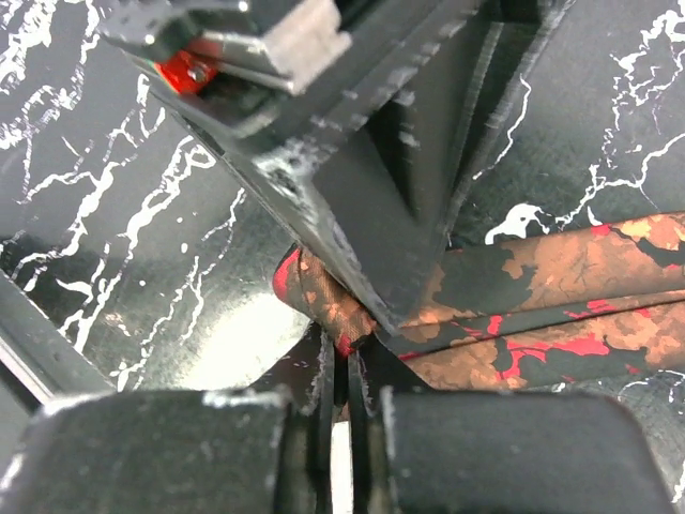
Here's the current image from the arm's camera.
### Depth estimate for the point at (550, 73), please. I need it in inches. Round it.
8 inches

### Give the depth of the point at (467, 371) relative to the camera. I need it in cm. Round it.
18 centimeters

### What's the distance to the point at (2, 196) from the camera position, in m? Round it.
0.24 meters

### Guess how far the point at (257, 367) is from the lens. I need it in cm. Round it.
21 centimeters

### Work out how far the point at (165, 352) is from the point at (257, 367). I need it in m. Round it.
0.05 meters

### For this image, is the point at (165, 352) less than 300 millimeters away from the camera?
Yes

